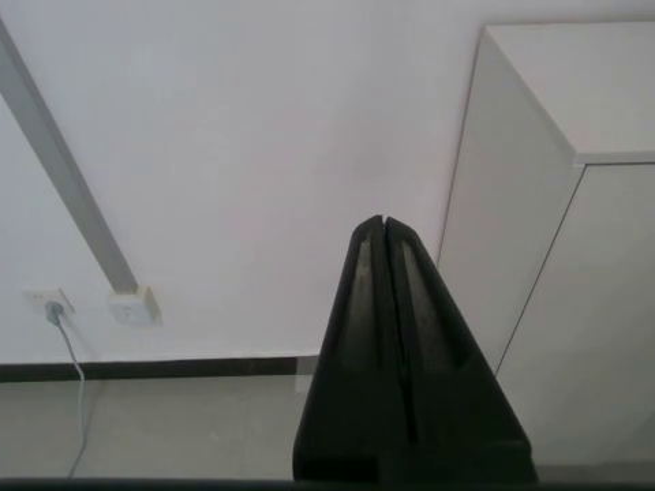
3D distance between the surface at <38, 164> and the surface at <313, 152> (mm): 373
the cabinet at <622, 273> distance from viewpoint (mm): 367
